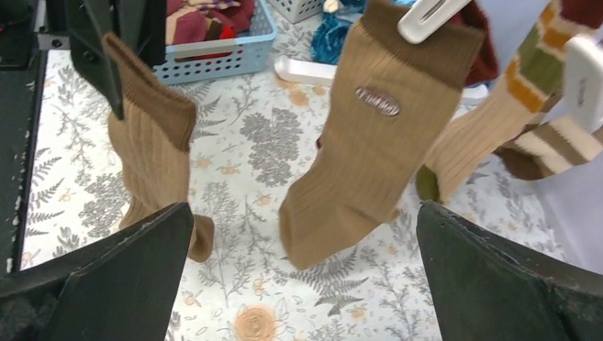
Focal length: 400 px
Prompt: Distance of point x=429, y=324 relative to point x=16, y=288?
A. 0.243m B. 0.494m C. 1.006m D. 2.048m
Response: B. 0.494m

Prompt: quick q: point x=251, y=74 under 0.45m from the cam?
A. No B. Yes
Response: A. No

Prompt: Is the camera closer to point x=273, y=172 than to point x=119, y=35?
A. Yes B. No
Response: B. No

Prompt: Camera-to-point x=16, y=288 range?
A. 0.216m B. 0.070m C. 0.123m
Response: B. 0.070m

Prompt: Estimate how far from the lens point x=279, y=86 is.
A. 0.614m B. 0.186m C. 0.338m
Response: A. 0.614m

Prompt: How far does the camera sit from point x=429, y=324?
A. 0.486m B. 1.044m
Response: A. 0.486m

